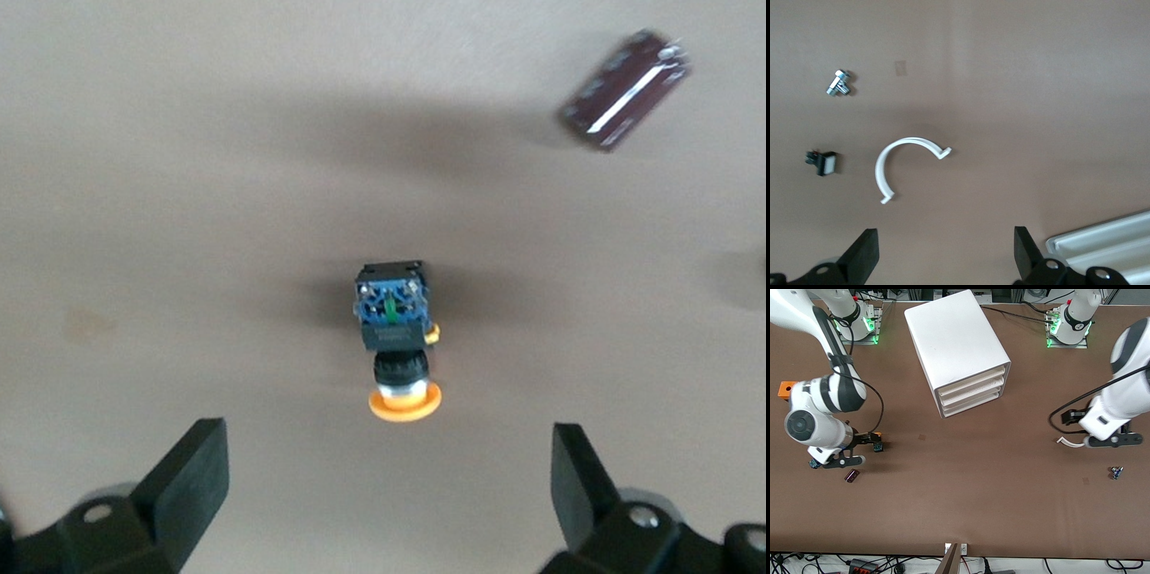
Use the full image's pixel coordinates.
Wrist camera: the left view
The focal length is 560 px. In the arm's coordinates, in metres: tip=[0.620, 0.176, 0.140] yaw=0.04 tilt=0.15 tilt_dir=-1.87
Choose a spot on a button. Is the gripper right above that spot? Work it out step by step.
Button: pixel (395, 318)
Spot straight below the gripper: (417, 297)
Offset right in the picture ≈ -0.011 m
Offset up in the picture ≈ -0.012 m
Picture right, in the arm's axes = (cos(yaw), sin(yaw)) = (cos(0.04), sin(0.04)) = (0.999, 0.040)
Picture up, in the arm's axes = (-sin(yaw), cos(yaw)) = (-0.040, 0.999)
Move = offset right × picture right + offset up × picture up = -0.011 × (0.999, 0.040) + (-0.012) × (-0.040, 0.999) = (-0.011, -0.012) m
New position = tip + move = (0.620, 0.176) + (-0.011, -0.012) = (0.609, 0.164) m
Length of the move = √((-0.011)² + (-0.012)²) = 0.016 m
Lined up (within 0.02 m)? 0.016 < 0.02, so yes
